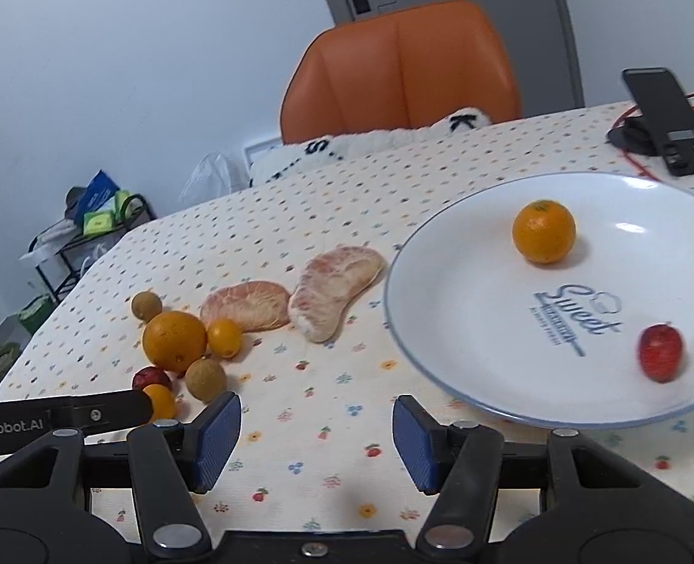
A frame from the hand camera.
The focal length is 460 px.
From the lens, the point at (403,510) is about 0.173 m away.
From the lens, the point at (251,258) is about 0.408 m away.
From the lens, the point at (644,209) is about 0.247 m away.
From the lens, the point at (28,129) is about 1.690 m away.
From the lens, the point at (603,405) is about 0.174 m away.
From the lens, the point at (391,57) is about 0.811 m away.
